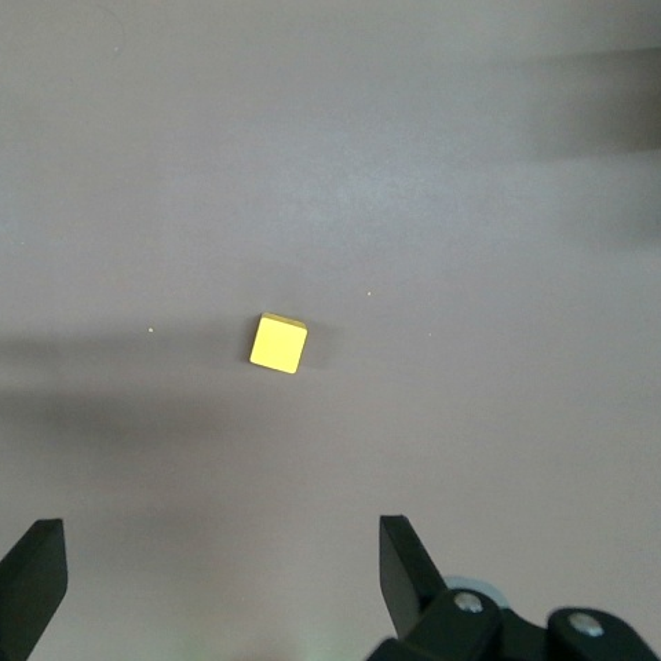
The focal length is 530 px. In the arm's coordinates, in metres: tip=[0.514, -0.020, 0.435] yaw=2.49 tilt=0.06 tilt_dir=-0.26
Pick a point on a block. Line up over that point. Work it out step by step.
Block: pixel (277, 344)
Where the gripper would land: (266, 336)
Offset right in the image: about 0.011 m
Offset up in the image: about -0.009 m
Image right, in the arm's axes = (cos(yaw), sin(yaw)) = (cos(2.49), sin(2.49)) = (-0.795, 0.606)
Image up, in the arm's axes = (-sin(yaw), cos(yaw)) = (-0.606, -0.795)
Move = offset right * image right + offset up * image up = 0.011 * (-0.795, 0.606) + (-0.009) * (-0.606, -0.795) = (-0.003, 0.014) m
New position = tip + move = (0.514, -0.020) + (-0.003, 0.014) = (0.511, -0.006) m
Distance to move = sqrt((-0.003)^2 + 0.014^2) = 0.014 m
Lined up before the move (within 0.02 m)? 0.014 < 0.02, so yes
